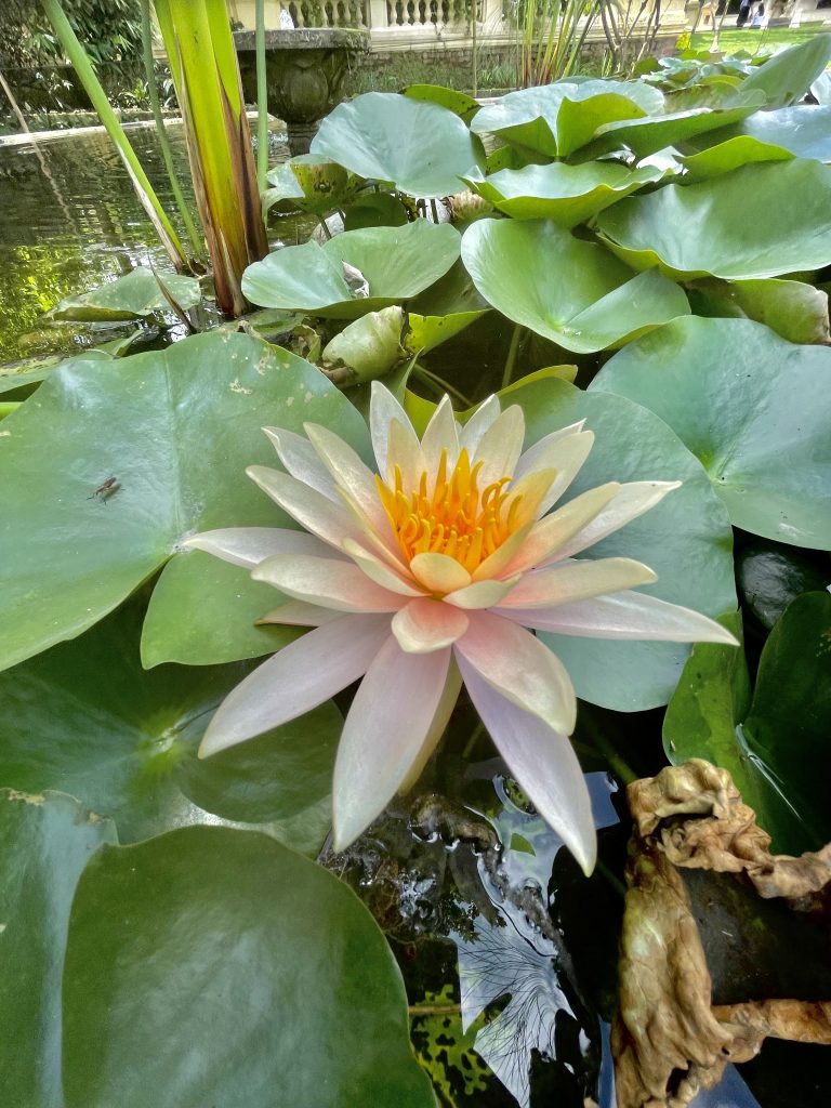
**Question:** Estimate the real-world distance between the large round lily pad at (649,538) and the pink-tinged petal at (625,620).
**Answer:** Around 4.8 cm

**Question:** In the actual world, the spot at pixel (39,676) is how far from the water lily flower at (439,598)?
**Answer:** Around 10.9 cm

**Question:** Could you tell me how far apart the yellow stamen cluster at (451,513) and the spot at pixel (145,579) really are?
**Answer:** Around 8.4 cm

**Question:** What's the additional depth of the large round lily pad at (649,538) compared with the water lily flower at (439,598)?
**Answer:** Around 3.0 cm

